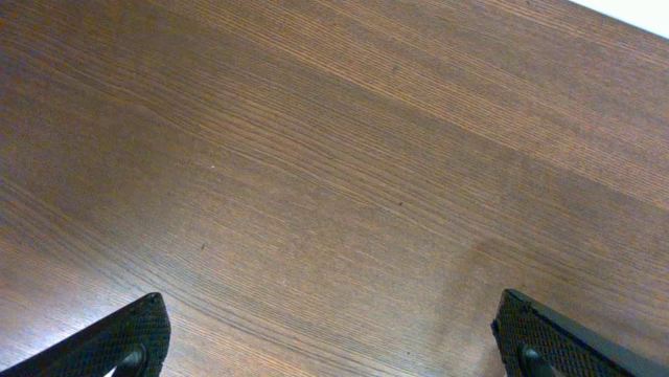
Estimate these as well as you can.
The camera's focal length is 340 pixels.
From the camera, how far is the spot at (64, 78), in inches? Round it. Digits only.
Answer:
14
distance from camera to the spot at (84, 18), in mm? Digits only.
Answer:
342
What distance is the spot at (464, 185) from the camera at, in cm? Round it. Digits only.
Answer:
33
